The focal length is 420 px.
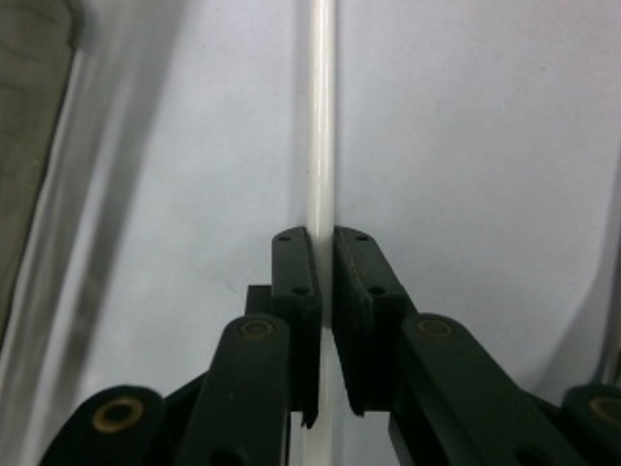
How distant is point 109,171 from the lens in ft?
0.350

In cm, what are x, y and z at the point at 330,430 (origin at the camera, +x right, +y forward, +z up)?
(0.5, 10.7, -5.0)

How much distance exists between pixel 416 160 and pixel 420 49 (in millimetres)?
27

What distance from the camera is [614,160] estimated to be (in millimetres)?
108

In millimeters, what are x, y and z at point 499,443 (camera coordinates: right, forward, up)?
(19, 43, -21)

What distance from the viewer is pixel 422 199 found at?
10.9cm

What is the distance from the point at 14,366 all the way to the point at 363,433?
0.097m

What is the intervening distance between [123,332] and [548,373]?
114 millimetres

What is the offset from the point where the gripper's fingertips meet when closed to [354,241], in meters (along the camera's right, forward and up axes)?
(0.007, -0.020, 0.006)

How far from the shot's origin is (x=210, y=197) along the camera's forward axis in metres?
0.108

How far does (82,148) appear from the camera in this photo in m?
0.106

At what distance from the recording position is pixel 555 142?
0.107 metres

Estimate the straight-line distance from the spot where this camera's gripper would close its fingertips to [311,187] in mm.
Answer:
20

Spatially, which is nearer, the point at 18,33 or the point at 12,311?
the point at 18,33

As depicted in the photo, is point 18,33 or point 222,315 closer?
point 18,33

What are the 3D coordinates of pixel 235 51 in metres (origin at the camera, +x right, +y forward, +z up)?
(-0.019, 0.104, 0.045)

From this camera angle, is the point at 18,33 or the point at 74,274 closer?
the point at 18,33

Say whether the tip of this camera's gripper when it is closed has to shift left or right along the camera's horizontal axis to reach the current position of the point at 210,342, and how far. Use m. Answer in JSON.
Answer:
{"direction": "left", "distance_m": 0.030}

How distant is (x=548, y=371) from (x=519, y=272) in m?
0.028

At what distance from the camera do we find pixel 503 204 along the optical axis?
0.109 m

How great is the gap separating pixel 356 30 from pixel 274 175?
0.041m

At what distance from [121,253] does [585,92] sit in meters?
0.124

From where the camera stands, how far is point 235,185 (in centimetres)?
10.8

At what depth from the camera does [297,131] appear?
106 mm

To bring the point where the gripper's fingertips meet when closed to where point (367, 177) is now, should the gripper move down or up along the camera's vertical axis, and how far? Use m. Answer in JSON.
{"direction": "up", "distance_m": 0.022}
